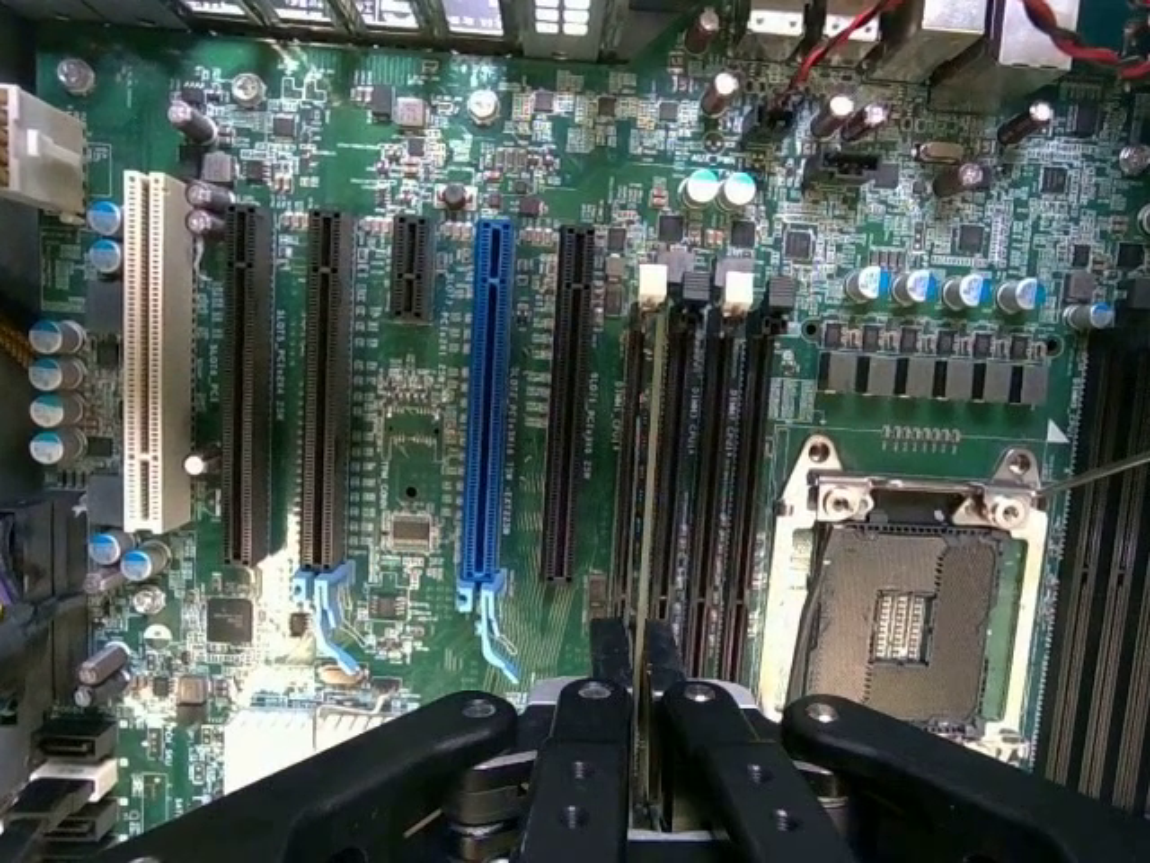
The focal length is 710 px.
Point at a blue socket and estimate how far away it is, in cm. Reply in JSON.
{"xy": [486, 398], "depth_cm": 17.5}
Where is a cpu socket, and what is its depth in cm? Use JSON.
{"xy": [910, 604], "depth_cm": 19.2}
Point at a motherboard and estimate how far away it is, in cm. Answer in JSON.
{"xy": [406, 452], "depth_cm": 18.5}
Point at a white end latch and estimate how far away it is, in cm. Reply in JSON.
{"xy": [656, 281], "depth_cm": 16.5}
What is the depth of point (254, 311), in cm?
17.0
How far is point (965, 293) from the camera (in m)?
0.177
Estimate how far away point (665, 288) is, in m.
0.180
